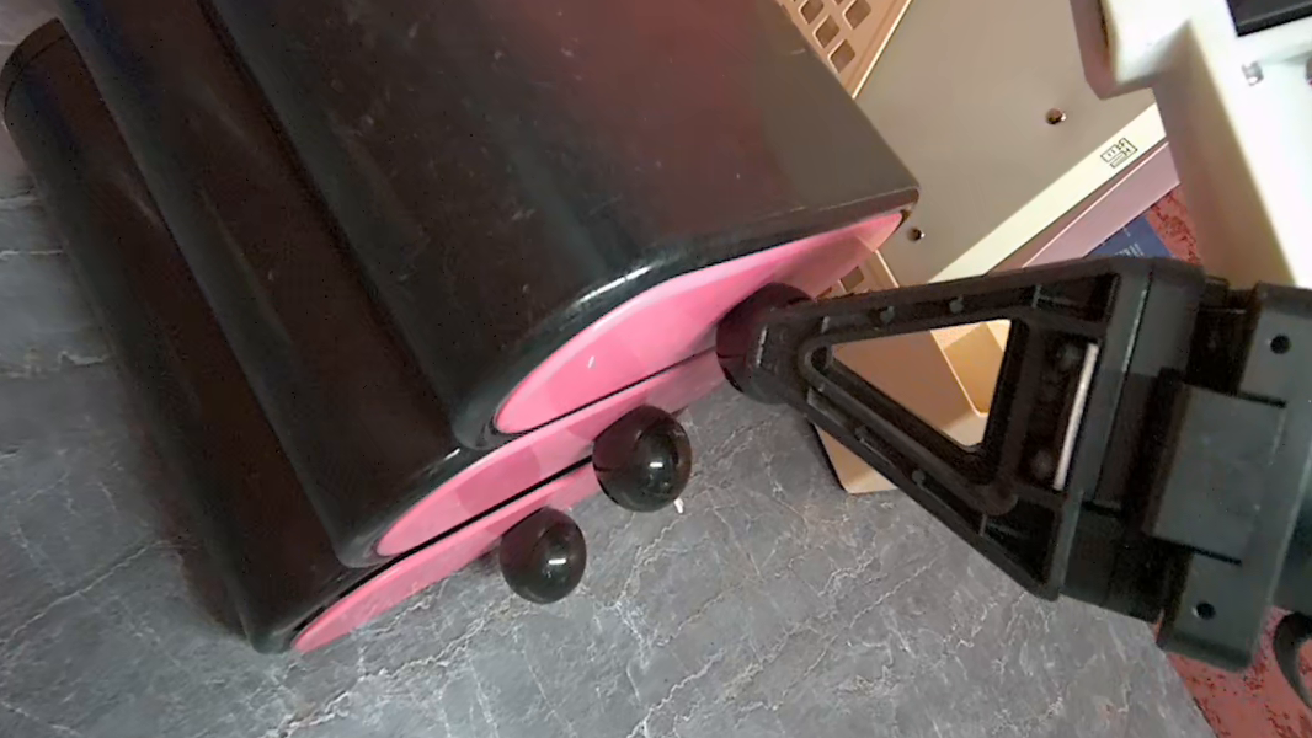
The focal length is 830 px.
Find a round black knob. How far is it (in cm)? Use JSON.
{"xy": [542, 550], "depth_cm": 27.3}
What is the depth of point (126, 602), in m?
0.238
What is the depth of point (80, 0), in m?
0.222
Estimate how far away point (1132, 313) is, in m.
0.159
